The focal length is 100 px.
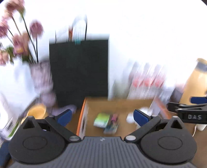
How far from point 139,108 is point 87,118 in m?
0.253

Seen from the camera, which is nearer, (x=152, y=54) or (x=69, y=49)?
(x=69, y=49)

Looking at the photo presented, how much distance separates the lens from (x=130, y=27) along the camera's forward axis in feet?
1.258

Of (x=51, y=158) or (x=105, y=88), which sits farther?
(x=105, y=88)

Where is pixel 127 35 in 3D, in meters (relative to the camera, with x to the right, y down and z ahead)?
(0.118, -0.243, 0.402)

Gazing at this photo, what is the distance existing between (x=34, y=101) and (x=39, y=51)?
0.315 m

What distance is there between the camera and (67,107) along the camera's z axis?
44.2 cm

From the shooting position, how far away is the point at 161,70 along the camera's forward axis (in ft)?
1.497

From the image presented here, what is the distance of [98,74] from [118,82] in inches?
6.37

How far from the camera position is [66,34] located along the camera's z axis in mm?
358

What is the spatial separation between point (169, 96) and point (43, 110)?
0.660 meters

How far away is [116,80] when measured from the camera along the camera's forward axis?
510 mm

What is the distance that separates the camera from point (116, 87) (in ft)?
1.638

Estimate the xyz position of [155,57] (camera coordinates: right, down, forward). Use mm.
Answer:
(278, -153, 443)

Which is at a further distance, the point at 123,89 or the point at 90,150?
the point at 123,89

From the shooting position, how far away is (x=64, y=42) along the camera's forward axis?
1.103 ft

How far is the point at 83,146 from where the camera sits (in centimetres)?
5.0
